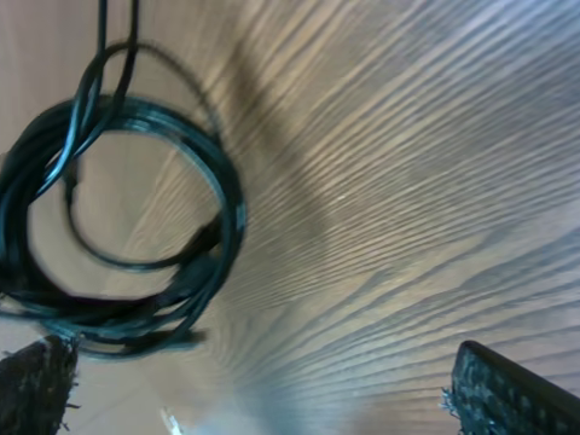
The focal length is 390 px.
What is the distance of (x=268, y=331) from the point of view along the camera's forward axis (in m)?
0.35

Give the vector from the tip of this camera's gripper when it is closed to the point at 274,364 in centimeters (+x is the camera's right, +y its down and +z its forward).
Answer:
(-0.9, 10.4, 27.5)

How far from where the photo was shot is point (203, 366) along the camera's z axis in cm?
52.7

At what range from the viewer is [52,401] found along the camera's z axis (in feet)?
0.26

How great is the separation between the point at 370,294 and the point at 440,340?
45 mm

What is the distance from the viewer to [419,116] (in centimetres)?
17.2

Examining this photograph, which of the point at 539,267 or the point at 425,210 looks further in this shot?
the point at 425,210

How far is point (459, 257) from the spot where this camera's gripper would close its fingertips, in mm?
125

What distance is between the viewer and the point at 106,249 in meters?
0.65

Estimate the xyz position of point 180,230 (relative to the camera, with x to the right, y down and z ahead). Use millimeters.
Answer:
(-112, 13, 397)

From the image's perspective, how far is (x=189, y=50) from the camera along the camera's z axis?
10.46 inches

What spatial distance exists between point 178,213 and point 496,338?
0.29 meters

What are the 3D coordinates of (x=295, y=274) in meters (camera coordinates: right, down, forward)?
(0.004, 0.041, 0.285)

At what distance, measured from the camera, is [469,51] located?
0.15 m

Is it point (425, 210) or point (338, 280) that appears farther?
point (338, 280)

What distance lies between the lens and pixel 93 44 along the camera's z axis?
1.205ft

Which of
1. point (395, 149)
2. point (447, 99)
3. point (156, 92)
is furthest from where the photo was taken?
point (156, 92)

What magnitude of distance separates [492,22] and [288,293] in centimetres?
21.7

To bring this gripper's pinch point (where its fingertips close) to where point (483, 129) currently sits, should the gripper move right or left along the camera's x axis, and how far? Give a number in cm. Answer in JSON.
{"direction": "right", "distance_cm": 8.1}

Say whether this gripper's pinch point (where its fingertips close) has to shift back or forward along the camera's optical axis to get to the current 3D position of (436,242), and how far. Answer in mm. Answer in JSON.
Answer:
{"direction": "forward", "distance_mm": 97}

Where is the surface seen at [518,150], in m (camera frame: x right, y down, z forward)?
(0.085, -0.025, 0.150)

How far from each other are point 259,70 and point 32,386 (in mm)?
197

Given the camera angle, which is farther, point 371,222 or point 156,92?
point 156,92

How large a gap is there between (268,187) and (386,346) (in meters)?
0.13

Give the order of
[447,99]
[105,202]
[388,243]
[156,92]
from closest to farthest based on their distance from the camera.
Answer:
[447,99]
[388,243]
[156,92]
[105,202]

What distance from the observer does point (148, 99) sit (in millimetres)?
334

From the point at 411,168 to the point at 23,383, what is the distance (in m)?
0.17
